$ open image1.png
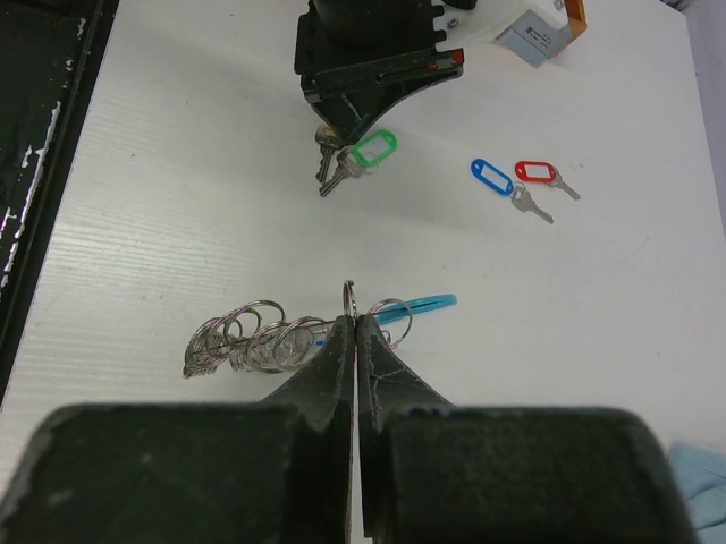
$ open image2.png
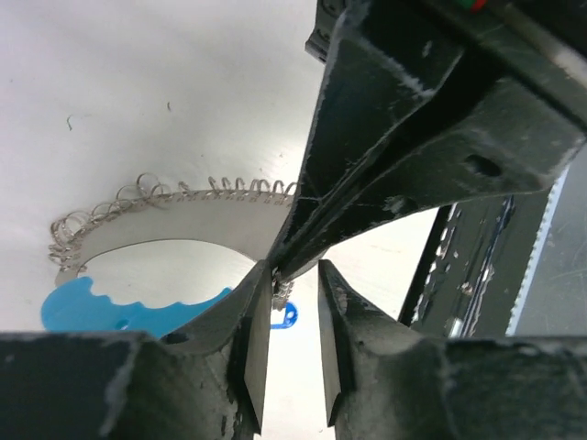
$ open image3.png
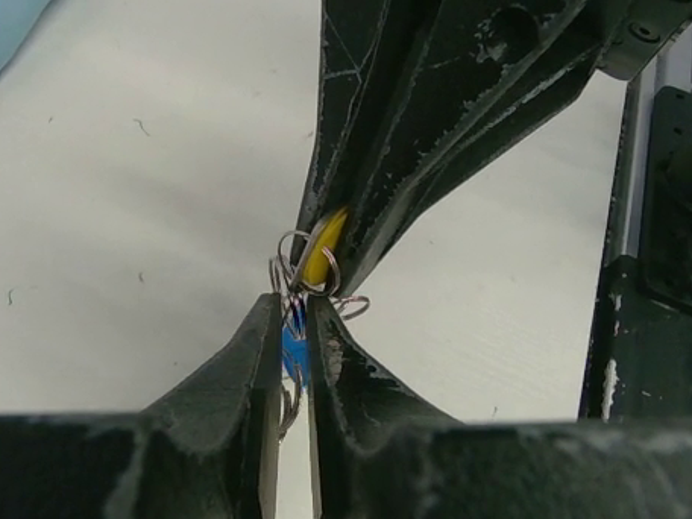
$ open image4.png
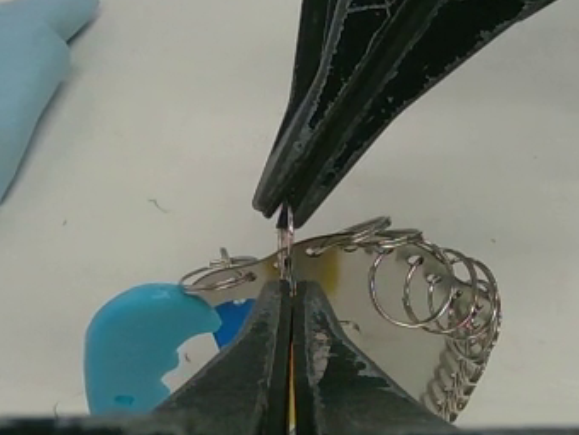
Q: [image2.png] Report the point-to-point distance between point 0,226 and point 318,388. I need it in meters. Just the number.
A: 0.265
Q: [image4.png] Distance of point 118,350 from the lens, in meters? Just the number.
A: 0.189
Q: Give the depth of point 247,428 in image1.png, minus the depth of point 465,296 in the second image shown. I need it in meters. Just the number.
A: -0.317
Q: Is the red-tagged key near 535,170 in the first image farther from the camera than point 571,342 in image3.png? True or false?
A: true
